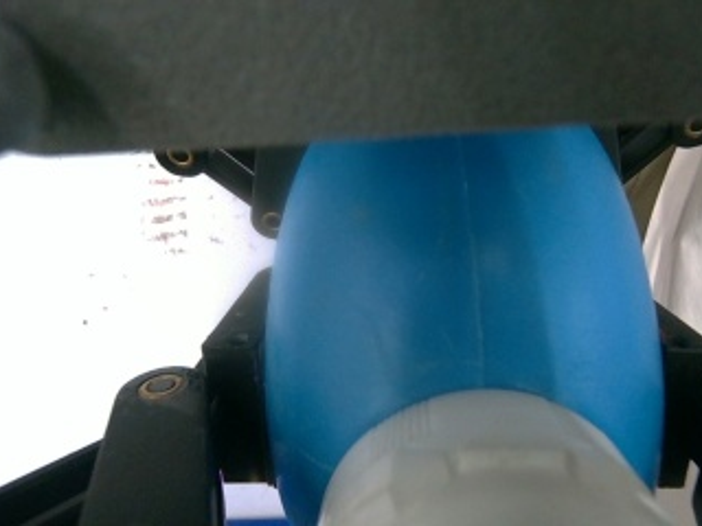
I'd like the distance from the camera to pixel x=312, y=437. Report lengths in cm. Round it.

It's about 7 cm away.

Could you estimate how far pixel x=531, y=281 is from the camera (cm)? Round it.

6 cm or so.

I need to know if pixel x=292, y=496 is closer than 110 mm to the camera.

yes

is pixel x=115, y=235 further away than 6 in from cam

yes

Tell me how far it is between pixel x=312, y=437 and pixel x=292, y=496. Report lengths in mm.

Approximately 12 mm.

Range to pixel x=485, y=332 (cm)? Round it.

6 cm, roughly.

